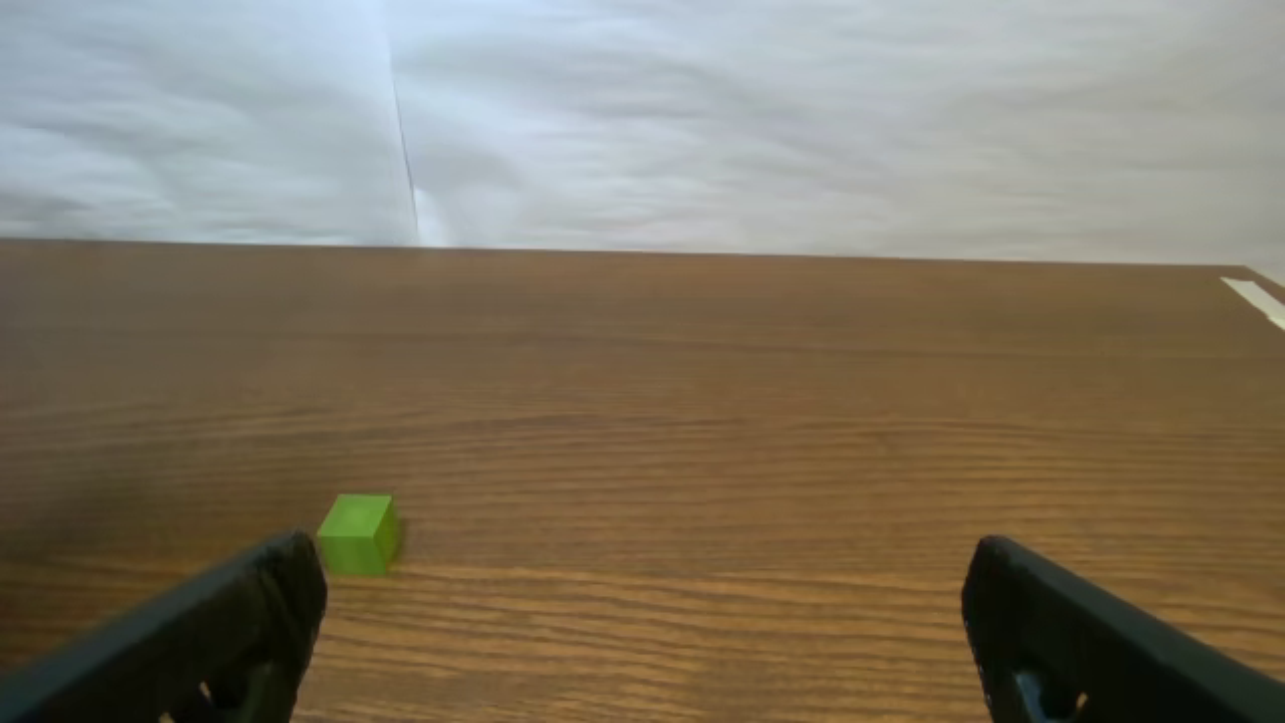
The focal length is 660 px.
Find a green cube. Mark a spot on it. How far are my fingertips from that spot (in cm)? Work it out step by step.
Where the fingertips would meet: at (641, 570), depth ≈ 9.9 cm
Green cube: at (358, 535), depth ≈ 30.2 cm
Ahead = object depth - fingertip depth = 30.2 - 9.9 = 20.3 cm
Right of the fingertips ≈ -13.0 cm
Down from the fingertips ≈ 4.6 cm
Total distance = √(ahead² + right² + down²) = √(20.3² + (-13.0)² + 4.6²) = 24.5 cm
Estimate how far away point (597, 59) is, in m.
0.552
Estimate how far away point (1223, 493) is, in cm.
36.9
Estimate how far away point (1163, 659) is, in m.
0.066
